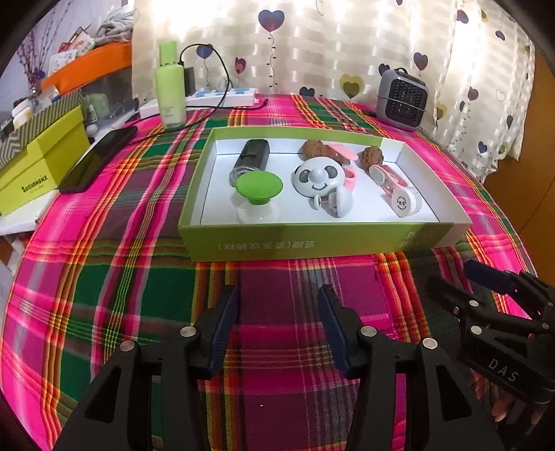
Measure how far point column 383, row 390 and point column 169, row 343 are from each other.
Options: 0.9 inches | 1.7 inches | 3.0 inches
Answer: 3.0 inches
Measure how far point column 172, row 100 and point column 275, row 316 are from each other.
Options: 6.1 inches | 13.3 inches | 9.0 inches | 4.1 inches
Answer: 13.3 inches
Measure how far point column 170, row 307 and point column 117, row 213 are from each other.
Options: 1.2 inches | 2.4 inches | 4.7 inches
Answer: 4.7 inches
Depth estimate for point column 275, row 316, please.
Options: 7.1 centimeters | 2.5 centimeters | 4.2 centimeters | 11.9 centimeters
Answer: 11.9 centimeters
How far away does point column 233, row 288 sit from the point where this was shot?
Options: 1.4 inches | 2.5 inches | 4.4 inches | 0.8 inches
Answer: 4.4 inches
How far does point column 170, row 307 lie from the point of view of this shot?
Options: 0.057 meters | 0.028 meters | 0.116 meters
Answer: 0.116 meters
